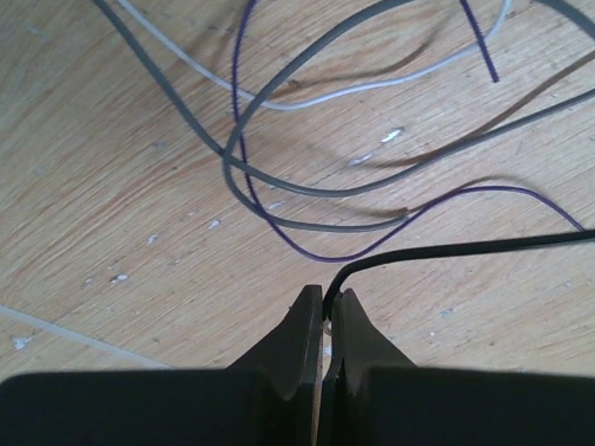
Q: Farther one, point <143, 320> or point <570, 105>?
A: point <143, 320>
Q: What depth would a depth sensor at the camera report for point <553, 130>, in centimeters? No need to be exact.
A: 18 cm
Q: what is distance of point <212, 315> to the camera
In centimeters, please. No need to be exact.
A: 22 cm
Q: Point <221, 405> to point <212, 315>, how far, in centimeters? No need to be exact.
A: 20 cm
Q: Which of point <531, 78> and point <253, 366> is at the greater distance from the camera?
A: point <531, 78>
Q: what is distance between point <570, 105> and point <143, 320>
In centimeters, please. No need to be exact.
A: 20 cm
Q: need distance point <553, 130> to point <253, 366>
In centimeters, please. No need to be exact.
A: 16 cm
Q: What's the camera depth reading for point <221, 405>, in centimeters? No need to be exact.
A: 3 cm
